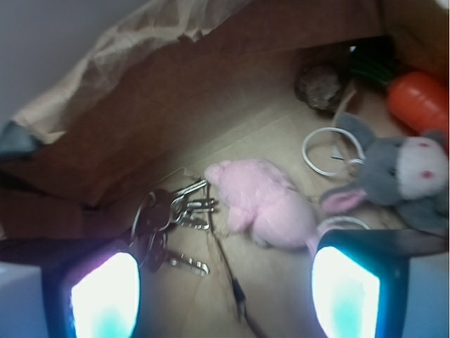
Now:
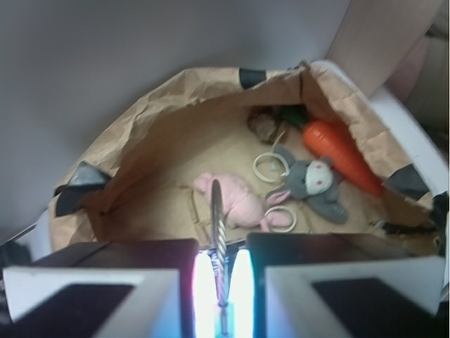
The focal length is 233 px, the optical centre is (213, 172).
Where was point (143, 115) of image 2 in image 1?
[106, 51]
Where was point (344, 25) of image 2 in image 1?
out of view
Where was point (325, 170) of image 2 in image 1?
[436, 151]
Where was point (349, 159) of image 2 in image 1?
out of view
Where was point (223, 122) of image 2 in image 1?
[257, 87]
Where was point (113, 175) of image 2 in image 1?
[50, 142]
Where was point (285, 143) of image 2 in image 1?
[356, 113]
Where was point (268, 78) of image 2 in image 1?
out of view
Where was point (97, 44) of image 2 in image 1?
out of view
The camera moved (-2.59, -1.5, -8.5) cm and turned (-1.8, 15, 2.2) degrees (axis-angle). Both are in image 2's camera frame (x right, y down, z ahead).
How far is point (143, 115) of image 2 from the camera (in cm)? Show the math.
In image 1: (106, 51)
Lens distortion: too large to triangulate
Estimated depth ≈ 17.1 cm
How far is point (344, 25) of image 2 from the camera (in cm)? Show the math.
In image 1: out of view, so can't triangulate
Estimated depth ≈ 23.8 cm
